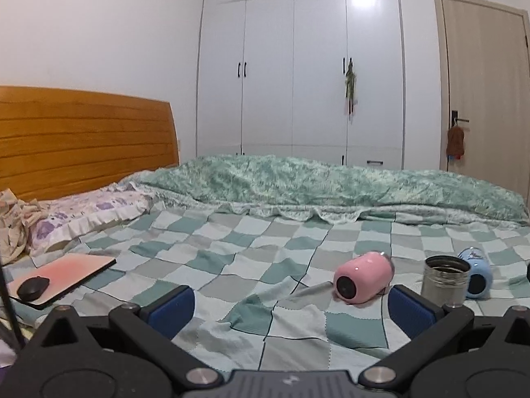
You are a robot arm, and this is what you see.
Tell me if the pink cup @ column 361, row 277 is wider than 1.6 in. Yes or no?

yes

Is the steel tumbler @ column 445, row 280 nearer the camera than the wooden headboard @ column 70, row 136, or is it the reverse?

steel tumbler

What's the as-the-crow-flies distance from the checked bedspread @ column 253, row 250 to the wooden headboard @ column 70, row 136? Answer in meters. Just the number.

1.097

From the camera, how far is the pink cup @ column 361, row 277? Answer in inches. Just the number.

20.2

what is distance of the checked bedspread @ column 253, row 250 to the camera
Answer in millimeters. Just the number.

789

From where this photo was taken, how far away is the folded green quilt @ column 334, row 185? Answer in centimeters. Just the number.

119.9

